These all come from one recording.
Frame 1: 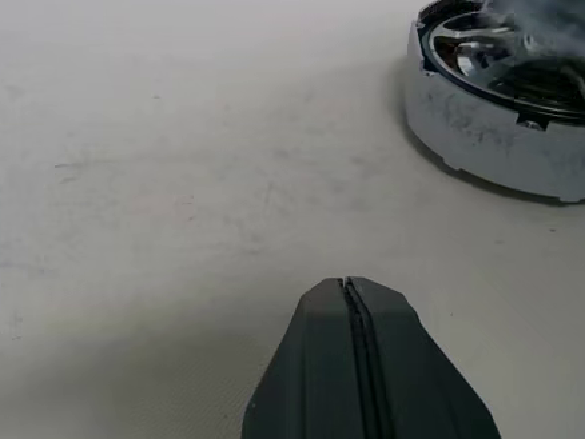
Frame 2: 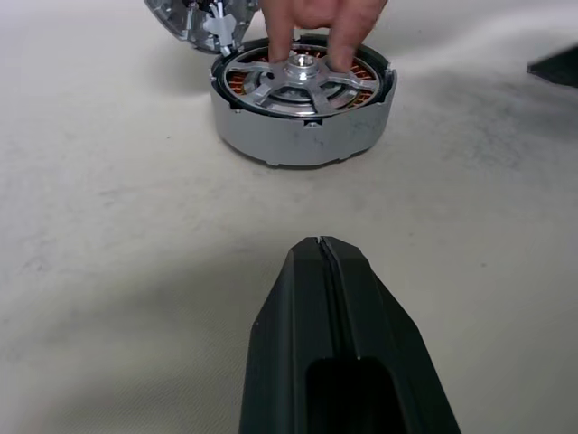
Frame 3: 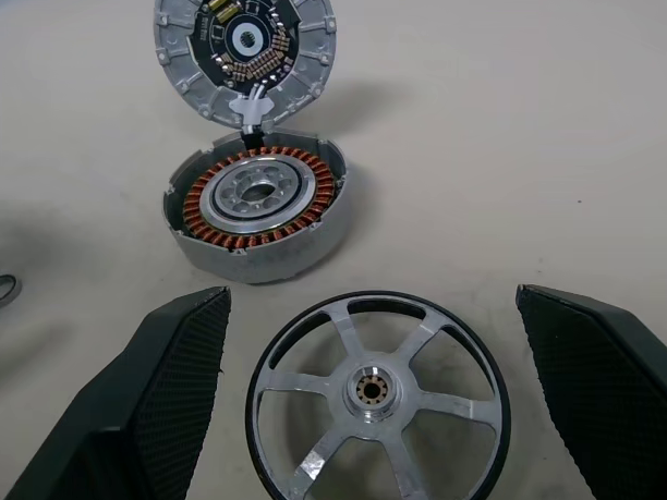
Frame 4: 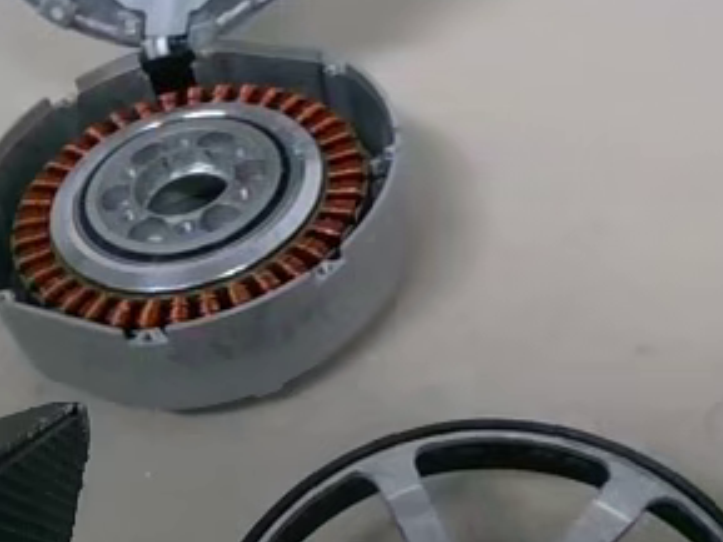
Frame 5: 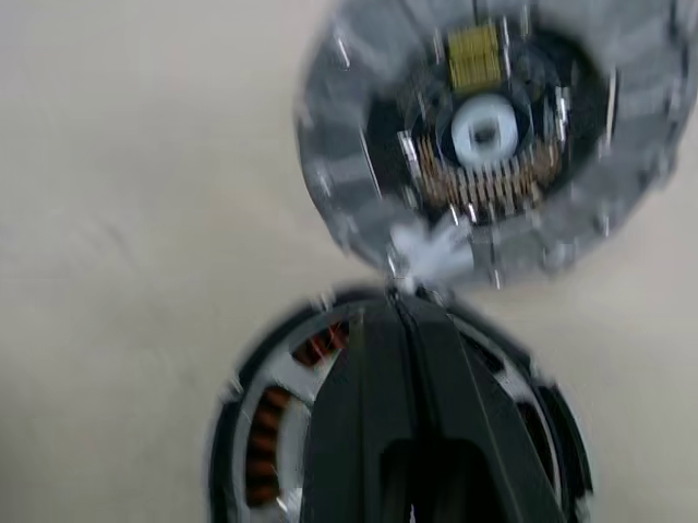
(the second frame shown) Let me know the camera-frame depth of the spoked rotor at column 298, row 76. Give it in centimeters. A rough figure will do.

Around 17 cm.

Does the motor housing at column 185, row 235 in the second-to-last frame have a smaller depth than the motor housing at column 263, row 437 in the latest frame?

Nope.

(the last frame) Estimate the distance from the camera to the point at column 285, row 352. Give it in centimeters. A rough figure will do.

Around 11 cm.

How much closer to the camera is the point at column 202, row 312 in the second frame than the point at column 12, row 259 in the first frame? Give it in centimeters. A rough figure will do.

2 cm.

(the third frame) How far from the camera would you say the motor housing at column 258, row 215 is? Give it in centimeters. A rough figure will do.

Around 19 cm.

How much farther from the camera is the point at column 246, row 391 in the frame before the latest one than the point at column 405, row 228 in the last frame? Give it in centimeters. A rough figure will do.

7 cm.

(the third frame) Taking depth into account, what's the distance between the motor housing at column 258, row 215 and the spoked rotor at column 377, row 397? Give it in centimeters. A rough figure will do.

Around 10 cm.

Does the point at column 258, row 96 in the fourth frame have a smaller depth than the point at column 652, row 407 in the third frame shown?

Nope.

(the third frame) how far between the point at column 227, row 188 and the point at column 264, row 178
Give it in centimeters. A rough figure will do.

Around 2 cm.

